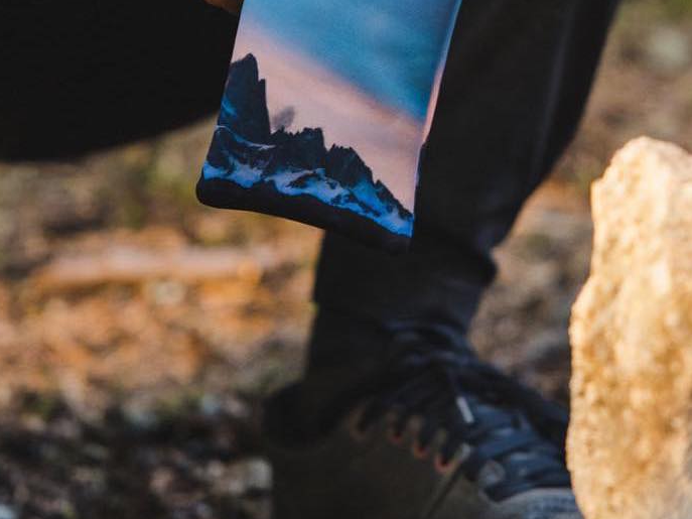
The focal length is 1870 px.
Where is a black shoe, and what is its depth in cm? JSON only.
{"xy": [424, 475], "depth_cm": 95.3}
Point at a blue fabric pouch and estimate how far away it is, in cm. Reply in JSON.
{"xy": [357, 34], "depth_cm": 77.9}
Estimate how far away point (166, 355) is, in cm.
126.2
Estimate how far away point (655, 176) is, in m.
0.800
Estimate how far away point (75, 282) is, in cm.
135.9
